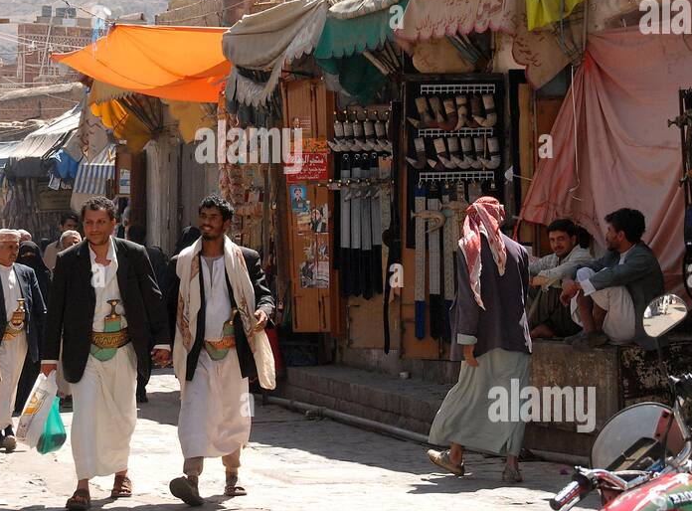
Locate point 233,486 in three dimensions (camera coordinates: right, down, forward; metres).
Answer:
(-0.66, 1.34, 8.93)

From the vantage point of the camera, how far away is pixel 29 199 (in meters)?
33.5

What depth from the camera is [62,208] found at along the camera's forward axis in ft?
108

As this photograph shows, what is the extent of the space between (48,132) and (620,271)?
22.8m

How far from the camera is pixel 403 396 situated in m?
12.3

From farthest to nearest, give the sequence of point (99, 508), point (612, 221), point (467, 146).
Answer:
point (467, 146) → point (612, 221) → point (99, 508)

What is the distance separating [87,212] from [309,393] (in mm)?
5859

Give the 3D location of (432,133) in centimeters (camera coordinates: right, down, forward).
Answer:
(70, -99, 1247)

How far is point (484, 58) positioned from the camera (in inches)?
489

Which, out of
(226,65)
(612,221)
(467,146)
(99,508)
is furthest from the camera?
(226,65)

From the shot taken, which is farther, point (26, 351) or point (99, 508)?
point (26, 351)

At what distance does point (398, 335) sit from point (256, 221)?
260 cm

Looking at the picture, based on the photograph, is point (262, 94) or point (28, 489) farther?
point (262, 94)

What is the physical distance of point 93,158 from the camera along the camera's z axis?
27.3 m

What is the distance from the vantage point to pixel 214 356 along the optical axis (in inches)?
344

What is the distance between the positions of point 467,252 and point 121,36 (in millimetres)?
6760

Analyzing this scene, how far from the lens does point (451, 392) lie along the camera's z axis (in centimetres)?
990

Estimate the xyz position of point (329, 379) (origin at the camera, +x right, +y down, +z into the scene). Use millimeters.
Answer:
(-148, 1101, 13706)

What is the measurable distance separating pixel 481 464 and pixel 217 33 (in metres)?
6.78

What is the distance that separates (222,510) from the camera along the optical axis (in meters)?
8.43

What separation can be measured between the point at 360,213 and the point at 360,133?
27.9 inches

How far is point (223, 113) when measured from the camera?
1601cm

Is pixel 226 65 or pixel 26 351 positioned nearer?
pixel 26 351
